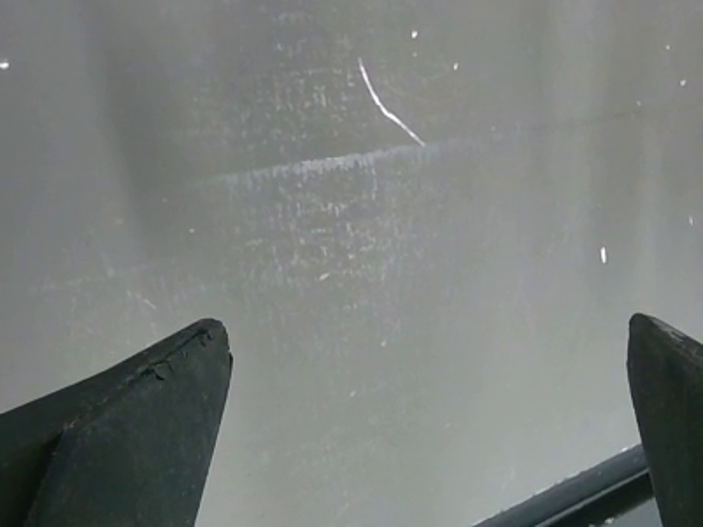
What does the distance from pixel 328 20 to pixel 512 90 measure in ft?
0.270

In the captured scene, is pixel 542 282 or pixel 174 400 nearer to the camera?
pixel 174 400

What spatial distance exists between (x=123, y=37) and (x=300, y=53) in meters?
0.055

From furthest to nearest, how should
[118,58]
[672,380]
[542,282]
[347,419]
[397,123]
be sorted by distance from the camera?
[542,282], [347,419], [397,123], [118,58], [672,380]

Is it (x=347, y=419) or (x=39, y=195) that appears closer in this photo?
(x=39, y=195)

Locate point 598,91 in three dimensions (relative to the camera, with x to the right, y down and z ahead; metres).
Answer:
(0.107, -0.074, 0.286)

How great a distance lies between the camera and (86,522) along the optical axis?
0.307 feet

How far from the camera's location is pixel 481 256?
0.926 ft

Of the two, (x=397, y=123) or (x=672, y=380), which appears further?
(x=397, y=123)

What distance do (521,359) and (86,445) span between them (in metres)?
0.243

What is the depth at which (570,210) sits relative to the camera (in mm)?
297

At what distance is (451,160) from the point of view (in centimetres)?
26.3

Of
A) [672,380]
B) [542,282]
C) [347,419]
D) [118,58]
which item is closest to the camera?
[672,380]

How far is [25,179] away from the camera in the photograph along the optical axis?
20.4cm

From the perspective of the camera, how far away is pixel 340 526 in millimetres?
289

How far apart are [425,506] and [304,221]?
0.486ft

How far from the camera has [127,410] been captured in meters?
0.105

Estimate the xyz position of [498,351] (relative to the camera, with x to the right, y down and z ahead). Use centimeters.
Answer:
(6.6, 3.9, 30.1)

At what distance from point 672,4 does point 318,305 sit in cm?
20.7

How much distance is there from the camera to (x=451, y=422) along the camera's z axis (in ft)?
0.985

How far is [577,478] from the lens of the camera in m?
0.353

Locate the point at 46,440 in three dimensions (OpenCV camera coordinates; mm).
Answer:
(-37, 22, 88)

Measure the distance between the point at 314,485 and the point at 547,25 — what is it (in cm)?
20.7
